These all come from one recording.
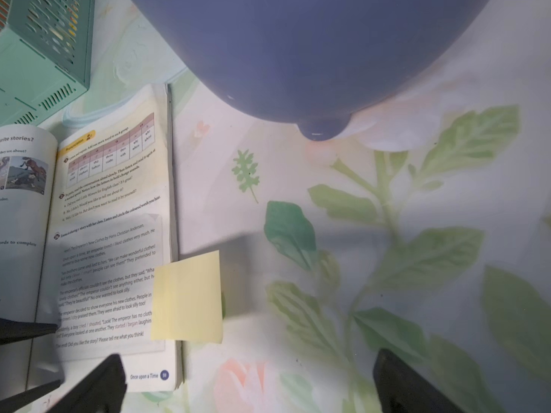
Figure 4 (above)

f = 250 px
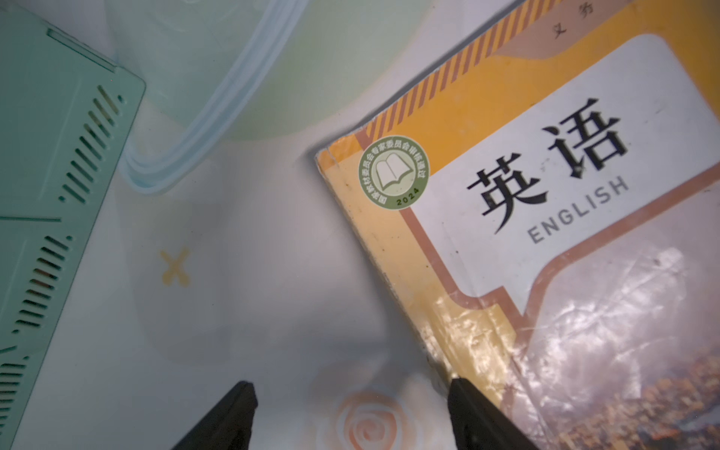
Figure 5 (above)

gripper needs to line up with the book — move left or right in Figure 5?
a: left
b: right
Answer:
b
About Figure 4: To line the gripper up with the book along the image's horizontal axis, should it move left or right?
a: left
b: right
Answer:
a
